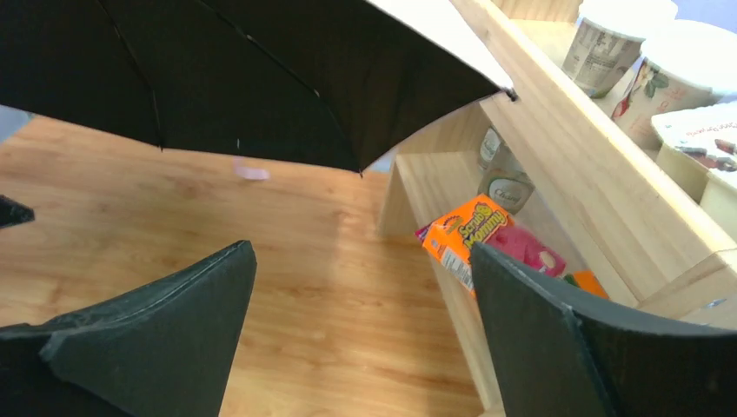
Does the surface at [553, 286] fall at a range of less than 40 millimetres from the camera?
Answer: nope
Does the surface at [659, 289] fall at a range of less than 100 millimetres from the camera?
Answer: nope
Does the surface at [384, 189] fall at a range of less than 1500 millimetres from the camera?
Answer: yep
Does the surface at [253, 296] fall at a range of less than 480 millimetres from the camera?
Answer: nope
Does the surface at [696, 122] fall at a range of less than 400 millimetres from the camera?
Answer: yep
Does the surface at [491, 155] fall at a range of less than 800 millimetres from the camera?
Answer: yep
